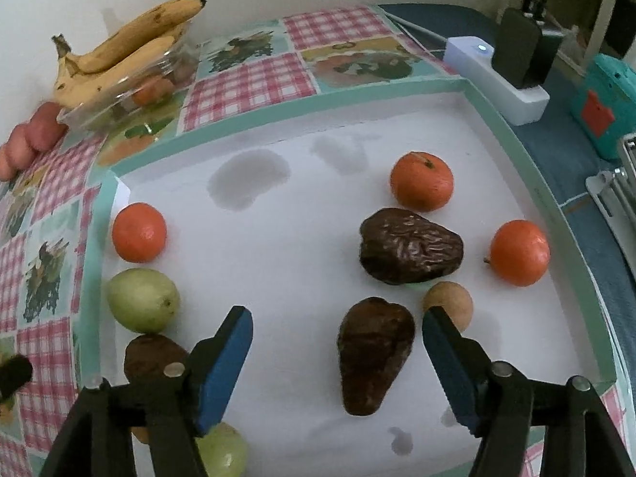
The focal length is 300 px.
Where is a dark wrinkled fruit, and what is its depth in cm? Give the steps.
Location: (404, 247)
Edge pixels: (411, 282), (412, 211)
Size in pixels = sqrt((412 - 411)**2 + (282 - 211)**2) = 71 px
Actual size ~ 3.4 cm
Depth = focal length * actual size / size in pixels = 300 * 3.4 / 71 = 14.4 cm
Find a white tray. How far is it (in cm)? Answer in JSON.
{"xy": [279, 254], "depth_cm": 16.7}
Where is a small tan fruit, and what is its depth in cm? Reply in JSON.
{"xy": [450, 295], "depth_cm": 12.8}
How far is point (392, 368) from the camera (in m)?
0.116
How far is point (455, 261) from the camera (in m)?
0.141
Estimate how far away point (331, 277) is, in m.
0.159
